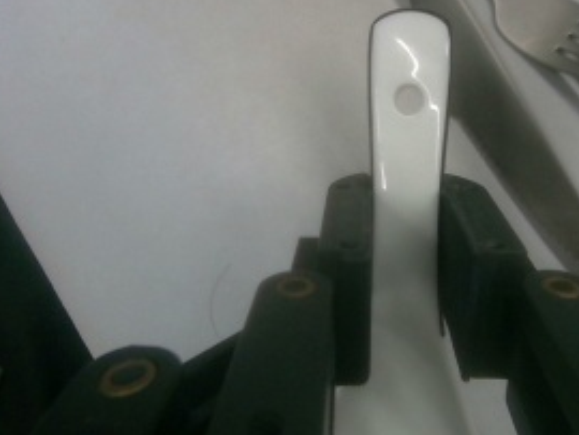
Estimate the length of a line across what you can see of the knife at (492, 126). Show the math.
Physical span ≈ 1.8 cm
Edge pixels: (472, 138), (526, 108)
Span in the image = √((526 − 472)² + (138 − 108)²) = 62 px
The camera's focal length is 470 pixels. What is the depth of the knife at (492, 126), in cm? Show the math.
Distance = focal length × physical span / span in the image = 470 × 1.8 / 62 = 13.6 cm
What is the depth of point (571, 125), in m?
0.141
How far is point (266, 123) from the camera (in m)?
0.141
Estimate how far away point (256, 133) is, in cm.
14.1
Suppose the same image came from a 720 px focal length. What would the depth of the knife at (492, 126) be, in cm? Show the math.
Distance = focal length × physical span / span in the image = 720 × 1.8 / 62 = 20.9 cm
